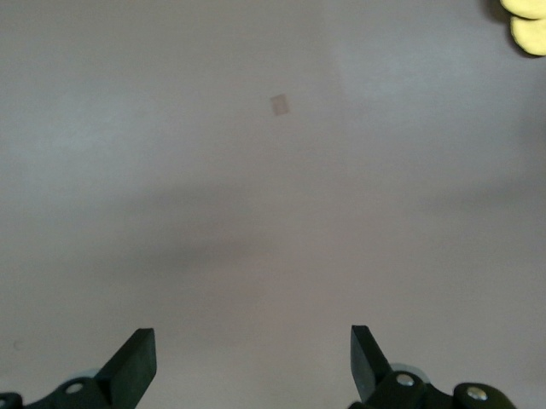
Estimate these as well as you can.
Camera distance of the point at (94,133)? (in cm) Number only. 53.8
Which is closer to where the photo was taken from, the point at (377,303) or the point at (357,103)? point at (357,103)
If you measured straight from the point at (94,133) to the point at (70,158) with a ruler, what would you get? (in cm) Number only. 6.3
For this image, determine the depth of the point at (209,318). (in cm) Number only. 61.3
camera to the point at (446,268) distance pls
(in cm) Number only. 56.8
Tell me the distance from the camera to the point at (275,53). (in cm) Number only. 49.6
